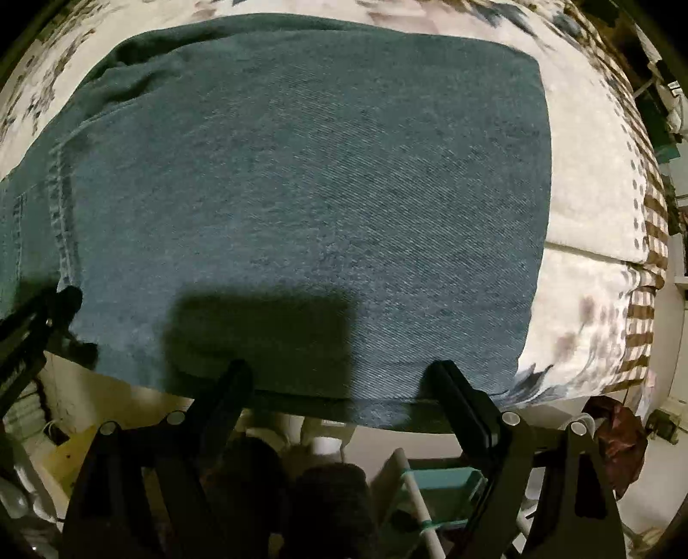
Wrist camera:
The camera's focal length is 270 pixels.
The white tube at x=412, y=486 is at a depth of 27 in.
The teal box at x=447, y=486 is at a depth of 29 in.
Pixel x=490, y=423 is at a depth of 3 in.
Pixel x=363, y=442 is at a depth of 33 in.
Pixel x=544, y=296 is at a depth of 7 in.
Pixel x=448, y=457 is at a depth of 34 in.
